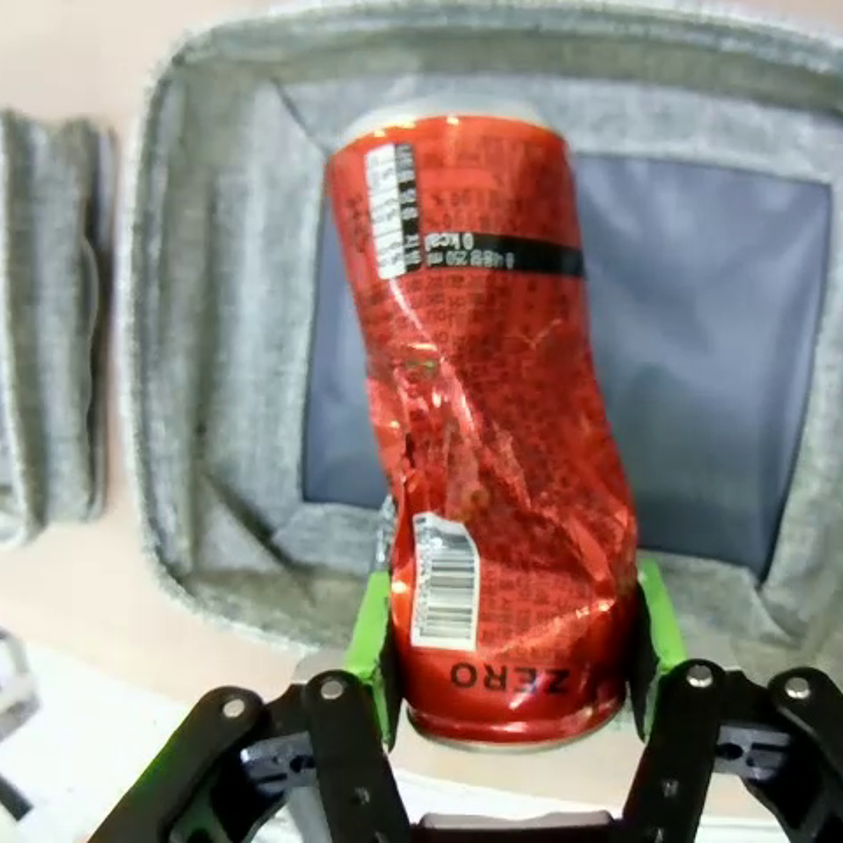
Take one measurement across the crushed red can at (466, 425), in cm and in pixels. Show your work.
Actual span ≈ 4.5 cm
Edges: (377, 439), (603, 406)
Span in the image = √((603 - 377)² + (439 - 406)²) = 228 px
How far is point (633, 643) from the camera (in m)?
0.124
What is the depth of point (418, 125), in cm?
10.7
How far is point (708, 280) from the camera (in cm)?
22.7
